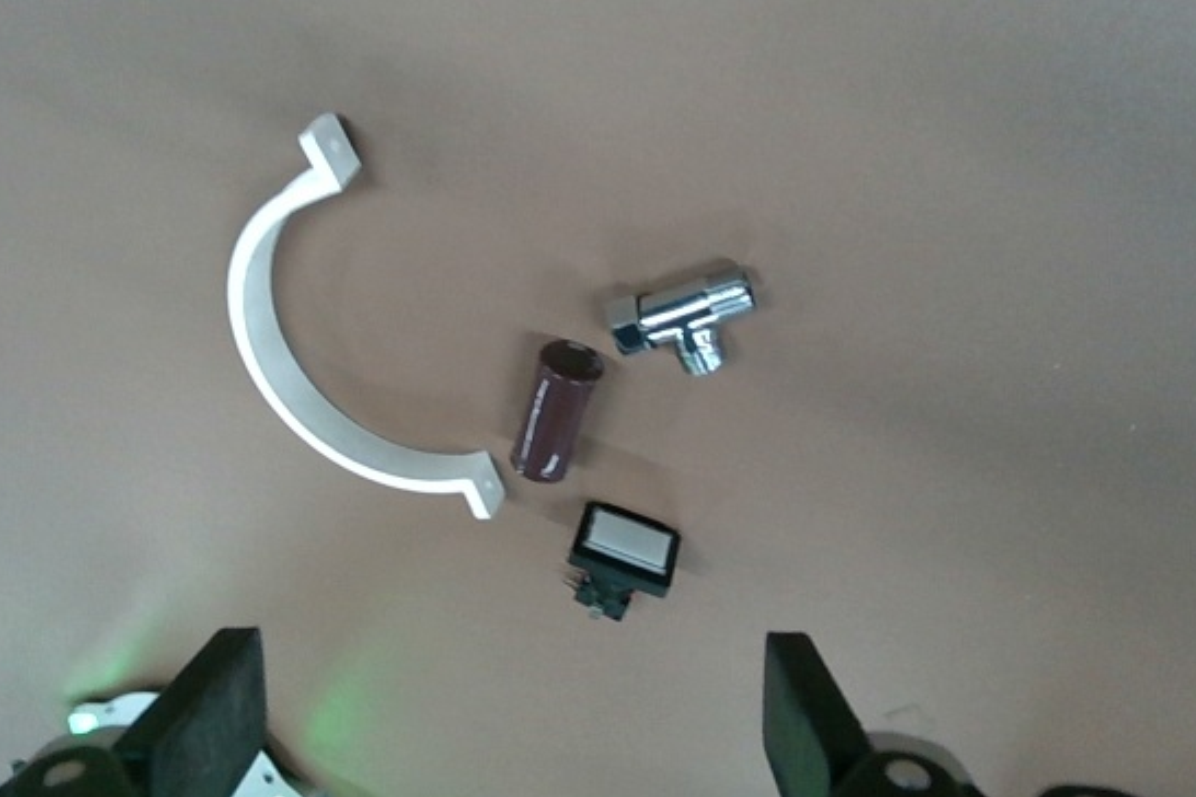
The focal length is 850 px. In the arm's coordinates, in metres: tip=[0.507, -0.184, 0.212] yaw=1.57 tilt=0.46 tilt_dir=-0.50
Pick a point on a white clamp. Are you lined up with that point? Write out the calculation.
White clamp: pixel (281, 355)
Where the gripper would land: (659, 264)
Error right in the image ≈ -0.183 m
Error up in the image ≈ -0.058 m
Image right, in the arm's axes = (cos(yaw), sin(yaw)) = (cos(1.57), sin(1.57)) = (0.001, 1.000)
Image up, in the arm's axes = (-sin(yaw), cos(yaw)) = (-1.000, 0.001)
Move = error right × image right + error up × image up = -0.183 × (0.001, 1.000) + (-0.058) × (-1.000, 0.001) = (0.058, -0.183) m
Goal = tip + move = (0.507, -0.184) + (0.058, -0.183) = (0.565, -0.367) m
Distance to move = √(0.058² + (-0.183)²) = 0.192 m
Lined up (within 0.02 m)? 0.192 ≥ 0.02, so no
